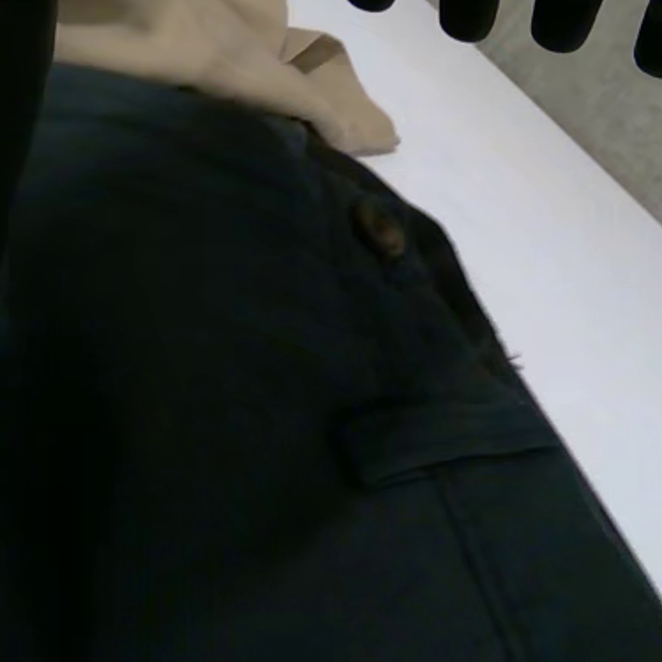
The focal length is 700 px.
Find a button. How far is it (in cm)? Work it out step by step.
Location: (376, 225)
Edge pixels: (356, 205), (403, 252)
Span in pixels = √((403 − 356)² + (252 − 205)²) = 66 px
Real span ≈ 1.8 cm
Distance = focal length × real span ÷ span in pixels = 700 × 1.8 ÷ 66 = 19.1 cm
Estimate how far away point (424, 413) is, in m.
0.143
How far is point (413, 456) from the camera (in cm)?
13.4
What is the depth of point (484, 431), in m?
0.147
